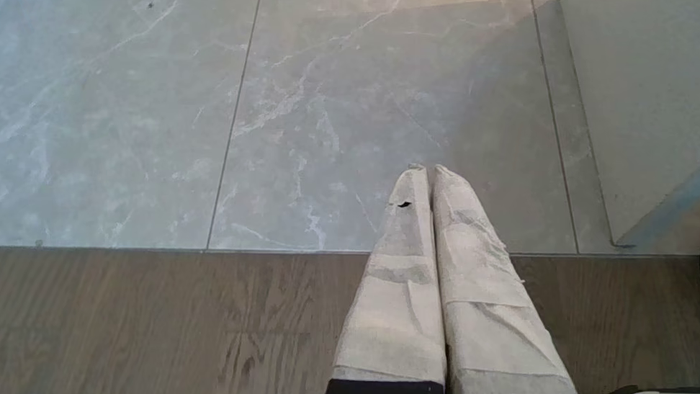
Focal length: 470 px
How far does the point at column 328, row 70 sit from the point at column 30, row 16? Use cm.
68.0 centimeters
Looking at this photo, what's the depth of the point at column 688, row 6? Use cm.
55.6 centimeters
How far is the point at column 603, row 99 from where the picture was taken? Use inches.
31.4 inches
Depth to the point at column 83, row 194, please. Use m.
0.854 meters
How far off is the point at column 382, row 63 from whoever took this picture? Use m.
0.965 meters
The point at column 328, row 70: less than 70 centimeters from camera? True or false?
false
